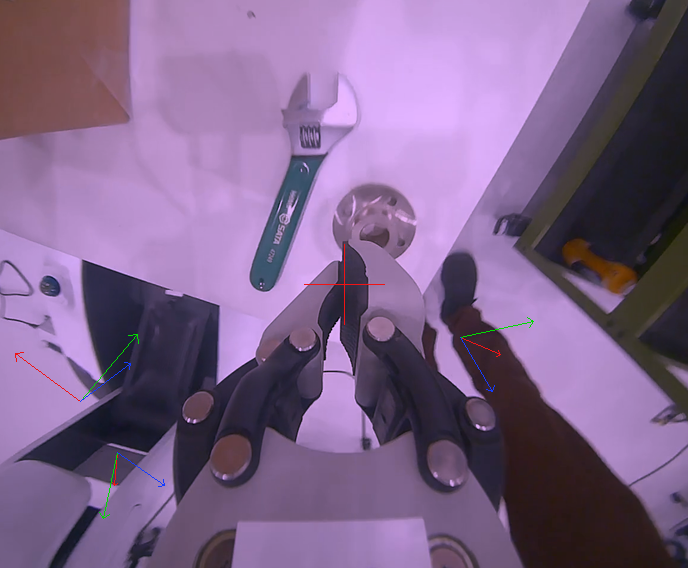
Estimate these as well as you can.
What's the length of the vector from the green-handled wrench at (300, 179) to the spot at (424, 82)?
9.1 centimeters
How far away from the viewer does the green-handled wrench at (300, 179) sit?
17.8 centimeters
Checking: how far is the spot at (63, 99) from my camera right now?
12.5 centimeters
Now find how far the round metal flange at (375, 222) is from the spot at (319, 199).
4.4 centimeters
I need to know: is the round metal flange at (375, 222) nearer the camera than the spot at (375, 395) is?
No
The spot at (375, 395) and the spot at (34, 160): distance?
29.4 centimeters
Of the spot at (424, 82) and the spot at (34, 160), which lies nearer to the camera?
The spot at (424, 82)
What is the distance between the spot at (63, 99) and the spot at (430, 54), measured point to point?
18.9 centimeters
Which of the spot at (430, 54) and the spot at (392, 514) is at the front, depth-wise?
The spot at (392, 514)
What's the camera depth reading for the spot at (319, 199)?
19.2 centimeters
